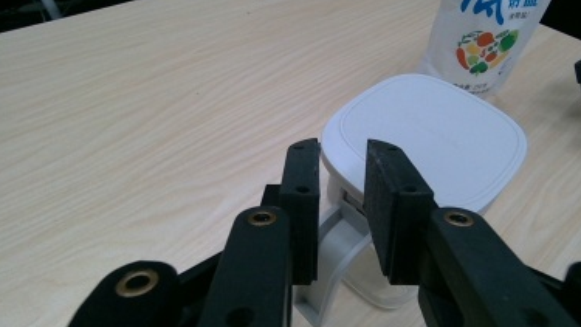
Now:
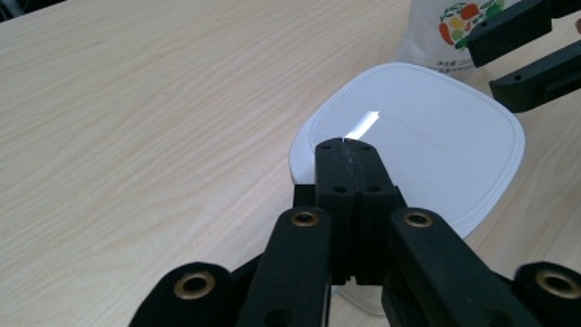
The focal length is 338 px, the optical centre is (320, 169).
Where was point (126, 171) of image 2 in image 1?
[153, 159]
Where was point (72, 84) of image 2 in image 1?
[110, 78]
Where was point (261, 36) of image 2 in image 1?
[287, 50]
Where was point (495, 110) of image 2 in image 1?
[501, 119]
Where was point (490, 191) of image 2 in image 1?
[497, 182]
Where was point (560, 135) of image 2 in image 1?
[566, 163]
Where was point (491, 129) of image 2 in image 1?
[501, 131]
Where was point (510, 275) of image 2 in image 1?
hidden
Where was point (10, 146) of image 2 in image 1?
[50, 128]
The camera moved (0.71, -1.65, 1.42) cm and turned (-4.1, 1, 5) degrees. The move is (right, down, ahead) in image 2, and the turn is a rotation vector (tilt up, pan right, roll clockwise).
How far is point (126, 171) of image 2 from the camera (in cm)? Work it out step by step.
Same point in image 1: (153, 159)
Lens distortion: small
Without the rotation = (153, 159) rotated by (4.1, -1, -5) degrees = (144, 150)
Shift in y = 150 - 171 = -21 px
Pixels from centre = 150 - 169 = -19 px
Depth = (focal length * move down - pixels from centre * move ahead) / shift = (338 * (-1.65) - (-19) * 1.42) / (-21) = (-557.7 - (-26.98)) / (-21) = -530.72 / (-21) = 25.3 cm
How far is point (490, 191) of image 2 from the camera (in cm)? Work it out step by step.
Same point in image 1: (497, 182)
Lens distortion: small
Without the rotation = (497, 182) rotated by (4.1, -1, -5) degrees = (489, 143)
Shift in y = 143 - 191 = -48 px
Pixels from centre = 143 - 169 = -26 px
Depth = (focal length * move down - pixels from centre * move ahead) / shift = (338 * (-1.65) - (-26) * 1.42) / (-48) = (-557.7 - (-36.92)) / (-48) = -520.78 / (-48) = 10.8 cm
